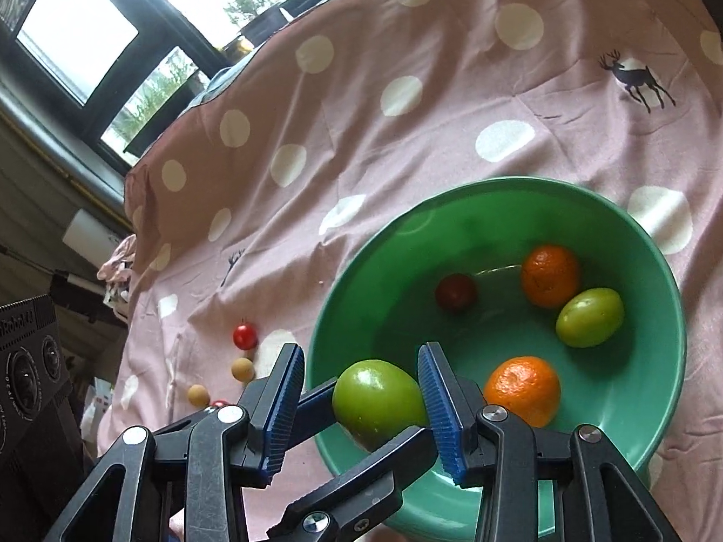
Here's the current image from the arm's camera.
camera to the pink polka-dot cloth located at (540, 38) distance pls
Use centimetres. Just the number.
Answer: 30.0
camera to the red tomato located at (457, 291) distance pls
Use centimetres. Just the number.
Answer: 23.2
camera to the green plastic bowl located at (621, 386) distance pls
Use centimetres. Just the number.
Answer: 13.7
